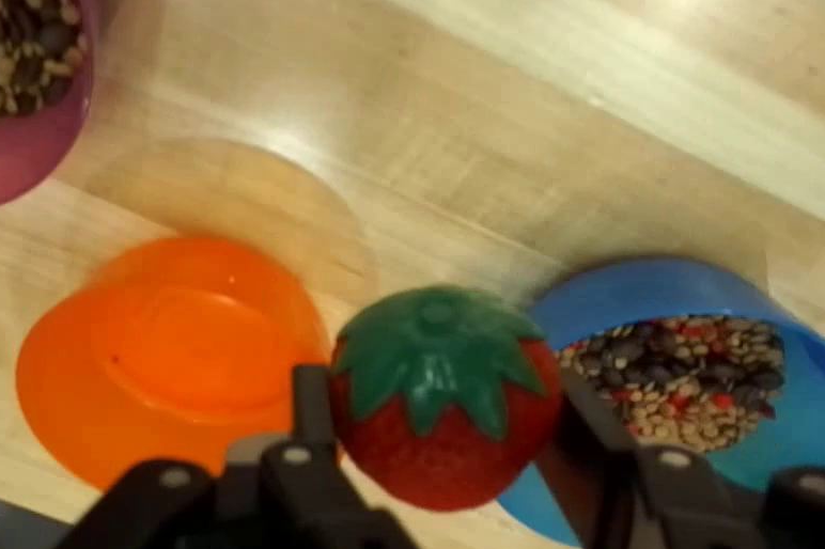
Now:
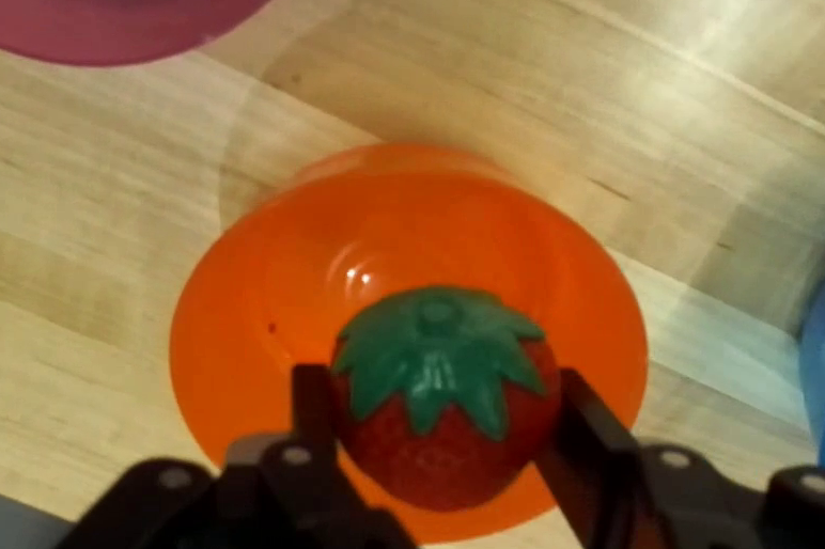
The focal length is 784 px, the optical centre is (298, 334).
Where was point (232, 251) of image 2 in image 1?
[61, 321]
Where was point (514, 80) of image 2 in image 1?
[264, 196]
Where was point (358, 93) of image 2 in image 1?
[154, 201]
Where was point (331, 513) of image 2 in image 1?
on the gripper
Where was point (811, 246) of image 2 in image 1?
hidden
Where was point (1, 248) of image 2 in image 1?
out of view
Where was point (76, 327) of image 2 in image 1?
out of view
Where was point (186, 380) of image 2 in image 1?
[34, 412]
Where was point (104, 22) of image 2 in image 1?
out of view
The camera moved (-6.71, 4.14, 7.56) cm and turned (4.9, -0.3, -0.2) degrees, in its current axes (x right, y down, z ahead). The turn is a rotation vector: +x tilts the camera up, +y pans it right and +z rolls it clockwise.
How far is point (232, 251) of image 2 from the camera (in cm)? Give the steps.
In image 1: (61, 321)
Lens distortion: small
With the camera's turn undone = (61, 321) rotated by (-4.9, 0.3, 0.2) degrees = (65, 387)
Disparity in x = 65 − 232 = -167 px
Pixels from centre = 65 − 298 = -233 px
Depth = (focal length × move right − pixels from centre × move ahead) / disparity = (784 × (-6.71) − (-233) × 7.56) / (-167) = (-5260.64 − (-1761.48)) / (-167) = -3499.16 / (-167) = 21.0 cm
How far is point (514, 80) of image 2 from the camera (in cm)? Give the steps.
In image 1: (264, 196)
Lens distortion: small
With the camera's turn undone = (264, 196) rotated by (-4.9, 0.3, 0.2) degrees = (269, 264)
Disparity in x = 269 − 514 = -245 px
Pixels from centre = 269 − 298 = -29 px
Depth = (focal length × move right − pixels from centre × move ahead) / disparity = (784 × (-6.71) − (-29) × 7.56) / (-245) = (-5260.64 − (-219.24)) / (-245) = -5041.4 / (-245) = 20.6 cm
